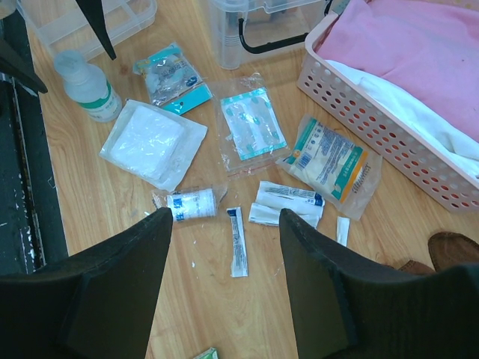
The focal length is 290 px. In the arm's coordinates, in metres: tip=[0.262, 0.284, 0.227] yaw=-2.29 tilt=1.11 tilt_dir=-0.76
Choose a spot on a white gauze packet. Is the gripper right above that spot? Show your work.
White gauze packet: pixel (152, 142)
Going straight down, the gripper lands at: (217, 235)
Gap right in the picture ≈ -0.083 m
Gap up in the picture ≈ 0.112 m
Picture right, in the arm's axes = (cos(yaw), sin(yaw)) = (cos(-2.29), sin(-2.29)) = (-0.659, -0.752)
Picture up, in the arm's axes = (-sin(yaw), cos(yaw)) = (0.752, -0.659)
Move = gap right × picture right + gap up × picture up = -0.083 × (-0.659, -0.752) + 0.112 × (0.752, -0.659) = (0.139, -0.011) m
Goal = tip + move = (0.262, 0.284) + (0.139, -0.011) = (0.401, 0.273) m
Length of the move = √(0.139² + (-0.011)²) = 0.139 m
Lined up (within 0.02 m)? 0.139 ≥ 0.02, so no
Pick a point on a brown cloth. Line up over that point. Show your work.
Brown cloth: pixel (451, 250)
Going straight down, the gripper lands at: (217, 235)
Gap right in the picture ≈ 0.288 m
Gap up in the picture ≈ -0.018 m
Picture right, in the arm's axes = (cos(yaw), sin(yaw)) = (cos(-2.29), sin(-2.29)) = (-0.659, -0.752)
Picture up, in the arm's axes = (-sin(yaw), cos(yaw)) = (0.752, -0.659)
Move = gap right × picture right + gap up × picture up = 0.288 × (-0.659, -0.752) + (-0.018) × (0.752, -0.659) = (-0.203, -0.205) m
Goal = tip + move = (0.262, 0.284) + (-0.203, -0.205) = (0.059, 0.079) m
Length of the move = √((-0.203)² + (-0.205)²) = 0.289 m
Lined up before moving (within 0.02 m)? 0.289 ≥ 0.02, so no
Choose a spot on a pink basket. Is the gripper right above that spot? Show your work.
Pink basket: pixel (356, 110)
Going straight down, the gripper lands at: (217, 235)
Gap right in the picture ≈ 0.161 m
Gap up in the picture ≈ 0.144 m
Picture right, in the arm's axes = (cos(yaw), sin(yaw)) = (cos(-2.29), sin(-2.29)) = (-0.659, -0.752)
Picture up, in the arm's axes = (-sin(yaw), cos(yaw)) = (0.752, -0.659)
Move = gap right × picture right + gap up × picture up = 0.161 × (-0.659, -0.752) + 0.144 × (0.752, -0.659) = (0.002, -0.216) m
Goal = tip + move = (0.262, 0.284) + (0.002, -0.216) = (0.264, 0.068) m
Length of the move = √(0.002² + (-0.216)²) = 0.216 m
Lined up (within 0.02 m)? 0.216 ≥ 0.02, so no
